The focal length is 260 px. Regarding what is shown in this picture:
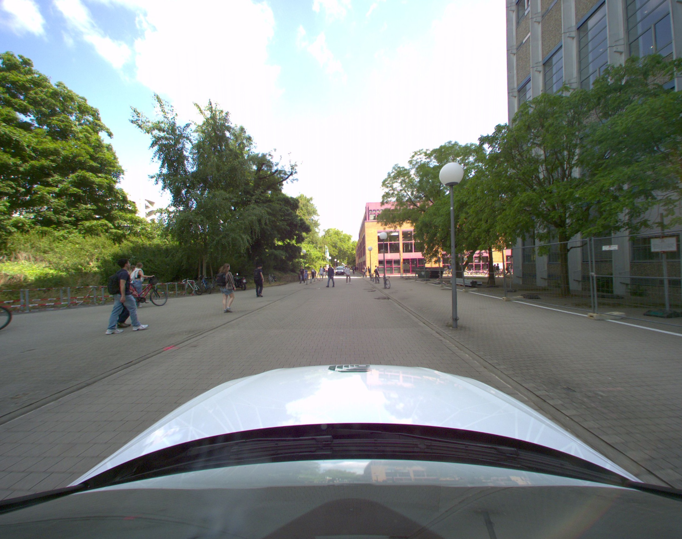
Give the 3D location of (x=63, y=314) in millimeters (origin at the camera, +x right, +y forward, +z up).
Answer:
(-9884, 8936, -1614)

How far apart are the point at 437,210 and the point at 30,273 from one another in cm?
2224

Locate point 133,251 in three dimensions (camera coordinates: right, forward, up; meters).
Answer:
(-13.83, 16.60, 1.04)

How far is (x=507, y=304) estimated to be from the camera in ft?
29.1

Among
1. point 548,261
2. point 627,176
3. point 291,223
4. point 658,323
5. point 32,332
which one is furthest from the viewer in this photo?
point 291,223

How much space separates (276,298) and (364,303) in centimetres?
505

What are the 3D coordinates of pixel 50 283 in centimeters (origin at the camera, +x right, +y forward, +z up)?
(-1359, 1176, -69)

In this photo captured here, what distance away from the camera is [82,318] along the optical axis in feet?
26.8

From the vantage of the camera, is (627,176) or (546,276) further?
(546,276)

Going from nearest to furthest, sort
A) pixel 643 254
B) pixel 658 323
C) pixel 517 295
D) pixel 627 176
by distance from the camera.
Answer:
pixel 658 323 → pixel 627 176 → pixel 517 295 → pixel 643 254

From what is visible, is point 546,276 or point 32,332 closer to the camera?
point 32,332

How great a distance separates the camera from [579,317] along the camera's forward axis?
6.39 meters

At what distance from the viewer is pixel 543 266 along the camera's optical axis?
18728 mm

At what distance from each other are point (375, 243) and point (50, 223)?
36.0 metres

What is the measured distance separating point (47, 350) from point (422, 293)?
13.2 meters

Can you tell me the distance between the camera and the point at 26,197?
17982 mm

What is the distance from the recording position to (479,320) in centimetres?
674

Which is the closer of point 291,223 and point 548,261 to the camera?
point 548,261

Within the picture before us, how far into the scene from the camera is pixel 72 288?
39.9 ft

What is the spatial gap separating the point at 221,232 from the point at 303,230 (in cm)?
1319

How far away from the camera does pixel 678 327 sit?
5.09 m

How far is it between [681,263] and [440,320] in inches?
482

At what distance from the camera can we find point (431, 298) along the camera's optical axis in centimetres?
1123
